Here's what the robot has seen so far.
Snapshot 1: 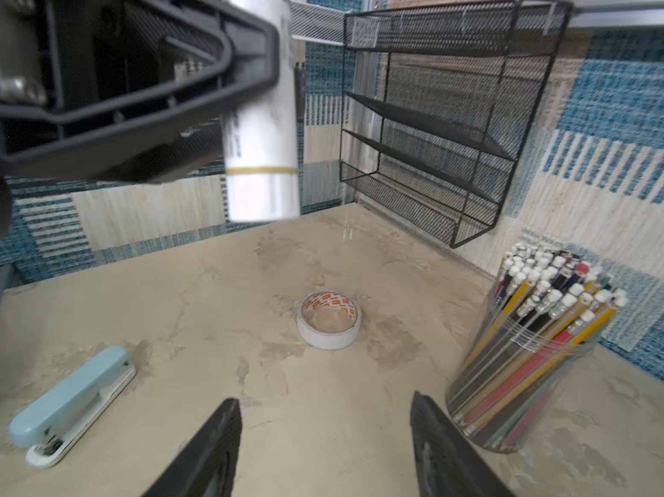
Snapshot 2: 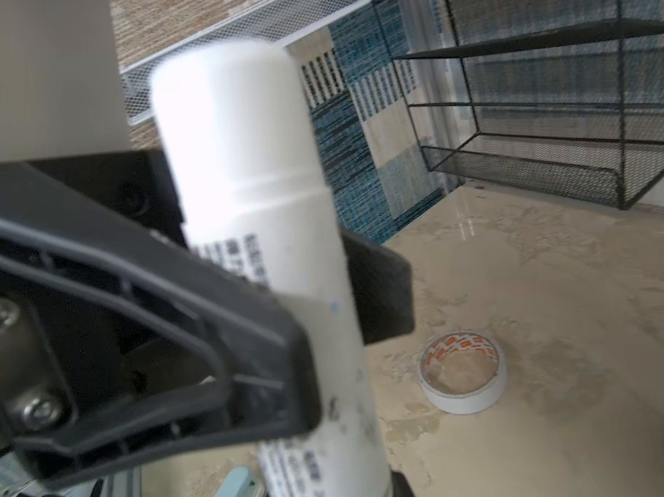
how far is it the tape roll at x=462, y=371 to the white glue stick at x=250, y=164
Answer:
I get 15.9 in.
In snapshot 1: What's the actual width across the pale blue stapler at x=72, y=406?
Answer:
About 2.0 in across.
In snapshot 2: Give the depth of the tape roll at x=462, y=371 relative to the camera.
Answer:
I'd say 16.2 in.
